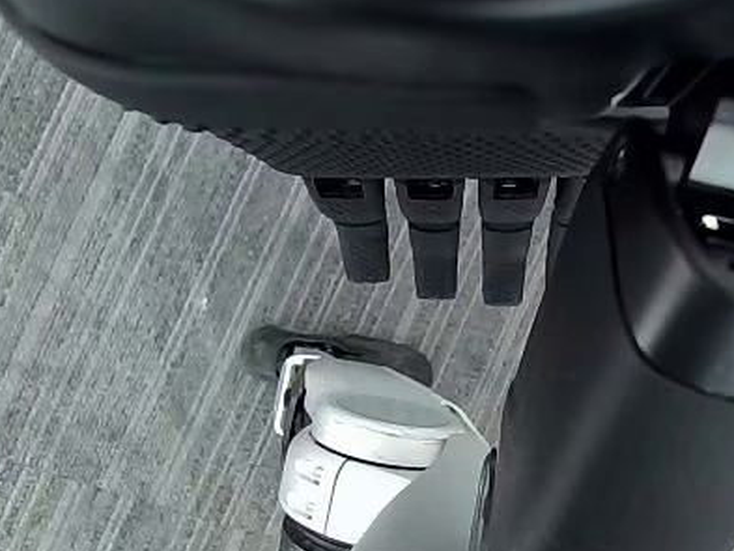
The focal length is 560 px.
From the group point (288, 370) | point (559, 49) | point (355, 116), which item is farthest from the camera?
point (288, 370)

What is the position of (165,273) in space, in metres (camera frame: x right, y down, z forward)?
(-0.191, -0.002, 0.609)

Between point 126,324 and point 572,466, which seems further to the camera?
point 126,324

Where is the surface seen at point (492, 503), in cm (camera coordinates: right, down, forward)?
(2.3, 4.1, 10.0)

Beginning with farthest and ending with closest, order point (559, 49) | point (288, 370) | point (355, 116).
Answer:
point (288, 370)
point (355, 116)
point (559, 49)

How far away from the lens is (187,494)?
0.632m

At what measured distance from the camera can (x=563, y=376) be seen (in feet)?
0.222

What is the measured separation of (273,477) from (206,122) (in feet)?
1.993

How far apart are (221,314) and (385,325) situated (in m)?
0.164

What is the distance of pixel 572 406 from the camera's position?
0.066 meters

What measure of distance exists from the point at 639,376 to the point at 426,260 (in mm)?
142

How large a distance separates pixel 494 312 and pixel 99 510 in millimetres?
449

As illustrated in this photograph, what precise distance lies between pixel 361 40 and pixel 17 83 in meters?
0.645

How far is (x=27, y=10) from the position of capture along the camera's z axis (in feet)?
0.191

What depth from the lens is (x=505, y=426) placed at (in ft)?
0.295

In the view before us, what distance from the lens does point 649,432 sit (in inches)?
2.27

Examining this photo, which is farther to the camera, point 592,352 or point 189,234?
point 189,234

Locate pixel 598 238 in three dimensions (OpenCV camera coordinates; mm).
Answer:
(26, -4, 60)

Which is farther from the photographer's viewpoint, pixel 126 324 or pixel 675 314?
pixel 126 324

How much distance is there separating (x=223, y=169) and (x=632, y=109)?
0.568 m

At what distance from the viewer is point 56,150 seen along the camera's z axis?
1.971 ft

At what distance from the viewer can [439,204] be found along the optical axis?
0.159 meters

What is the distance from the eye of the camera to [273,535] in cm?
63.8
